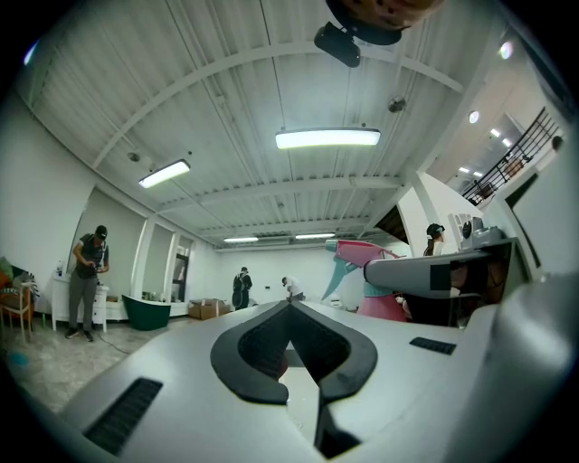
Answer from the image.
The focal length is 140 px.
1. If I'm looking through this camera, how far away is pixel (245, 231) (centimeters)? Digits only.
413.5
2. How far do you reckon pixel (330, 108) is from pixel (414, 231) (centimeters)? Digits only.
267.6
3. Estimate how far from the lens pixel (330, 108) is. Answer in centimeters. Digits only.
118.7
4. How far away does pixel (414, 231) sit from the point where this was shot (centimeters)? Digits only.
216.7
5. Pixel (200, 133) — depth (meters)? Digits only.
1.361
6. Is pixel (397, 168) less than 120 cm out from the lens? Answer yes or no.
No
